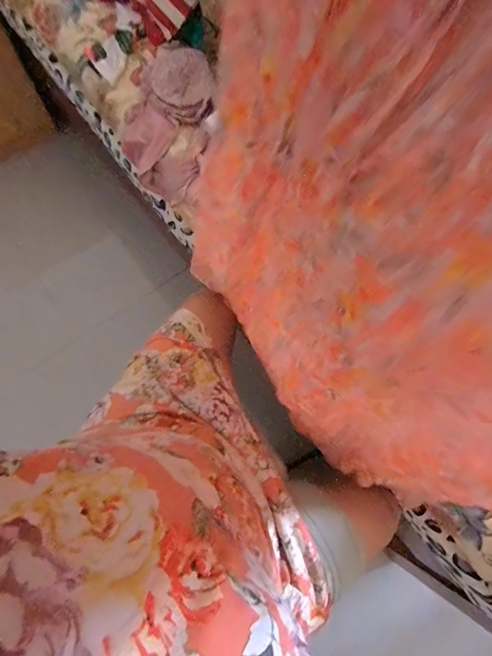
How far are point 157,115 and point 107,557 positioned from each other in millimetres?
683

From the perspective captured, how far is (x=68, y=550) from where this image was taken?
0.570ft

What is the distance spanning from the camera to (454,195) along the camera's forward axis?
0.19 metres

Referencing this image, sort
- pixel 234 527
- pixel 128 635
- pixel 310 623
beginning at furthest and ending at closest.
pixel 310 623, pixel 234 527, pixel 128 635

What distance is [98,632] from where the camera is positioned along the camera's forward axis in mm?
157

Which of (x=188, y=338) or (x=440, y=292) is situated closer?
(x=440, y=292)

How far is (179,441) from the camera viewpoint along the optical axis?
379mm

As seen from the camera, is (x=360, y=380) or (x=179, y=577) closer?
(x=179, y=577)

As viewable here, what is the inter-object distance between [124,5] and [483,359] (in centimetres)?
92.5

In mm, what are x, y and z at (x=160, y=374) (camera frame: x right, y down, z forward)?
(-135, 74, 536)

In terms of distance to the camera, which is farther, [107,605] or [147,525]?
[147,525]

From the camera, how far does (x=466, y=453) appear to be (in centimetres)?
30.4

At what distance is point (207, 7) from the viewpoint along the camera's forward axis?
650mm

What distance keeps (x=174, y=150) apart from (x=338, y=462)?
0.63 metres

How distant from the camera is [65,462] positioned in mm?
207

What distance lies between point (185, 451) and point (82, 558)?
0.623 feet

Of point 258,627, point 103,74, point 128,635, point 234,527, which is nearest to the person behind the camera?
point 128,635

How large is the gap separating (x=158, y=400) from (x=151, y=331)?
16.6 cm

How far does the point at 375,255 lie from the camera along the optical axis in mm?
233

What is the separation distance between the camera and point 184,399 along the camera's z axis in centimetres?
51.8

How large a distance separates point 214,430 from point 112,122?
65.5 cm

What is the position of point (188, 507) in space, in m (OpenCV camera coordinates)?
(-0.041, 0.126, 0.239)

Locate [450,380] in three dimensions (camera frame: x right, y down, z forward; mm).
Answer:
(148, 38, 245)
